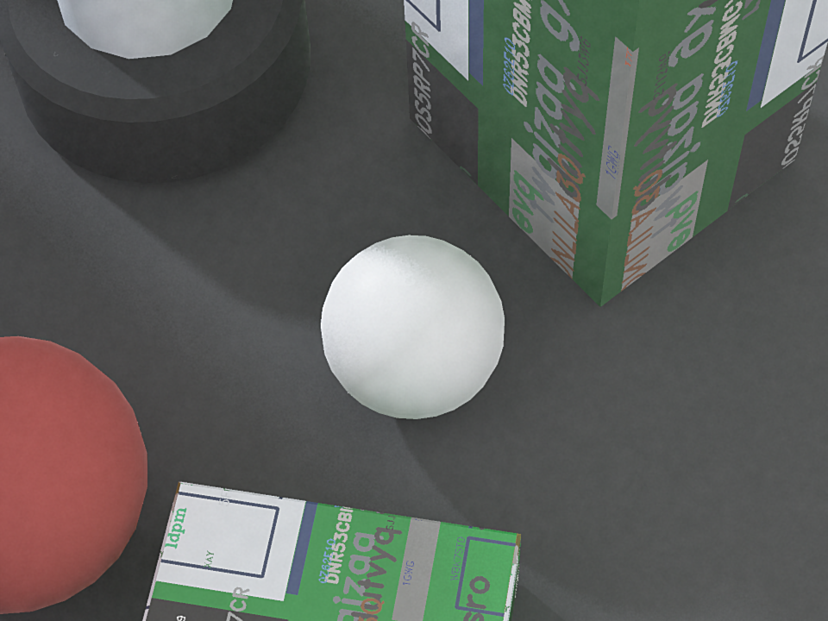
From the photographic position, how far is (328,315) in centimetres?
42.2

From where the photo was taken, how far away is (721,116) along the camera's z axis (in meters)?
0.421

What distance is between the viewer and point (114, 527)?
0.395 metres

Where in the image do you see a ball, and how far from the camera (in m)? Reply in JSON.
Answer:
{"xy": [412, 327], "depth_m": 0.409}

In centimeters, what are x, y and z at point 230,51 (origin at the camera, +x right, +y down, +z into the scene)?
(-4.5, -6.4, 45.4)

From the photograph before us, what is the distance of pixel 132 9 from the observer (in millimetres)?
438

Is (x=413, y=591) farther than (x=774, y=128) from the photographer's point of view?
No

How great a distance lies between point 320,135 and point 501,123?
64mm

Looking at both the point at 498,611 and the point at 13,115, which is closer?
the point at 498,611

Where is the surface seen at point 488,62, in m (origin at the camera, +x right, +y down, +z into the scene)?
(0.017, -0.057, 0.424)

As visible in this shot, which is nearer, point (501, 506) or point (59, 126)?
point (501, 506)

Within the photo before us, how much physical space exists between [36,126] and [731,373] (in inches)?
7.41

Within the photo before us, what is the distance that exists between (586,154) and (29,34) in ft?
0.479

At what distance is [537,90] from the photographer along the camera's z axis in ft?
1.350

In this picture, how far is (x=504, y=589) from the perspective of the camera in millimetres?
391

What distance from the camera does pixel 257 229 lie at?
470 millimetres

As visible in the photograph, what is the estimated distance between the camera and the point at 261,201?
474 mm
